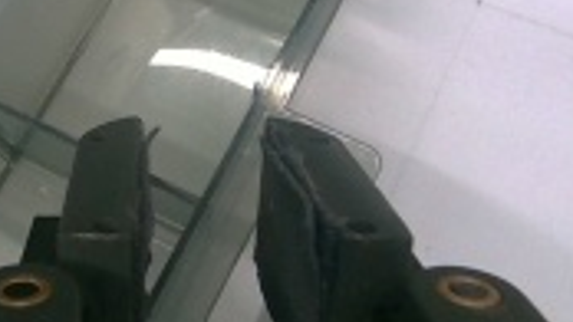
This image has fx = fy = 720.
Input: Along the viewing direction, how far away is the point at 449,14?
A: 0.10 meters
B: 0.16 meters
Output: B
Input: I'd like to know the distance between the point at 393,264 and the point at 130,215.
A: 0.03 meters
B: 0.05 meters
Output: A
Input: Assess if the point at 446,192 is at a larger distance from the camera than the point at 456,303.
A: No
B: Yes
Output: B
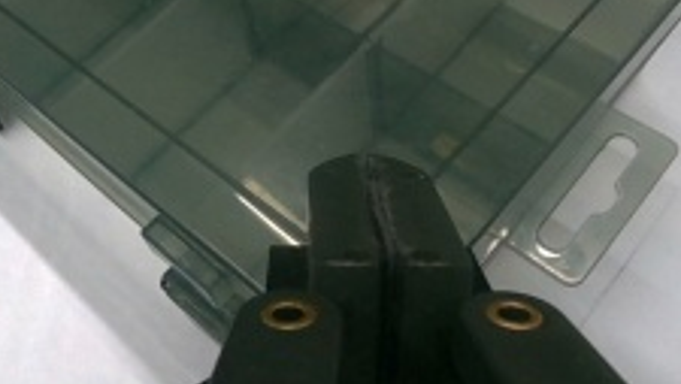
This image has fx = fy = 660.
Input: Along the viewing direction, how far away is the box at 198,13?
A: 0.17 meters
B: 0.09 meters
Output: A
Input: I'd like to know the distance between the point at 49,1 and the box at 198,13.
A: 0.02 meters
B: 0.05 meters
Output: B
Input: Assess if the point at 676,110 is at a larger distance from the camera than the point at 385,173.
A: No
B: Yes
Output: B
